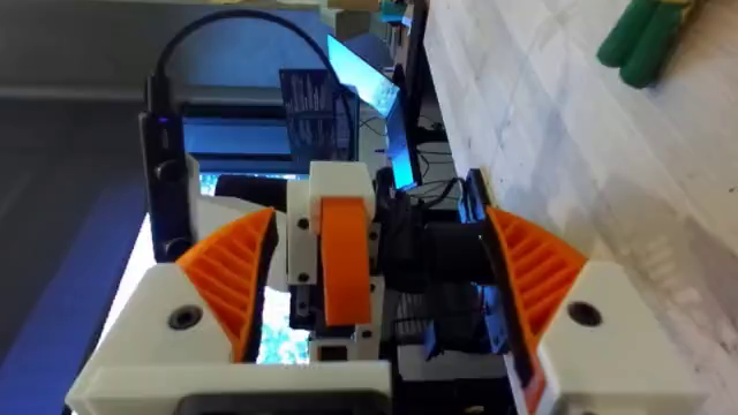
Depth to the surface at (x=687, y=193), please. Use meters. 0.199 m
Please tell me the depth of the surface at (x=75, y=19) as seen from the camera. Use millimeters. 3895 mm
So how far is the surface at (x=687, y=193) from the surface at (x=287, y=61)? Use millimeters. 5012 mm
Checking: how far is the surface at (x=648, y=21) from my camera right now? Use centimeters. 20.5 cm
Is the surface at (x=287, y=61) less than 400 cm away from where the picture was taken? nope
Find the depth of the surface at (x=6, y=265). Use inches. 124.5 in
